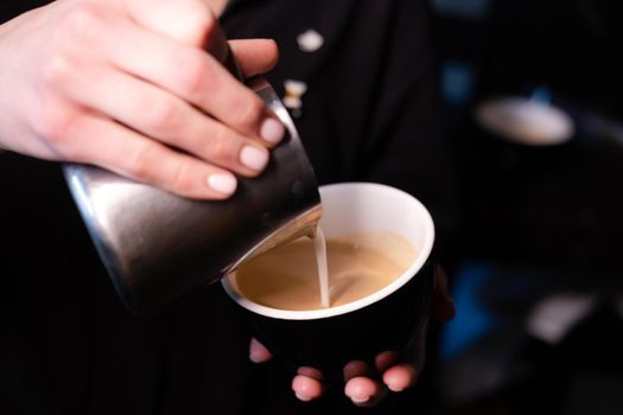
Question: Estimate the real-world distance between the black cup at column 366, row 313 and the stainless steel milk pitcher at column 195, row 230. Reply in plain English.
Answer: Best guess: 9 centimeters.

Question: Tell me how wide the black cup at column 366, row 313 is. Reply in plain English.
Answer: It measures about 9 centimeters.

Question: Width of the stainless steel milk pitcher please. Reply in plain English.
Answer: The stainless steel milk pitcher: about 9 centimeters.

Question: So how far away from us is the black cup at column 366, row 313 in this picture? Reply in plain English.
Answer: It's 38 centimeters away.

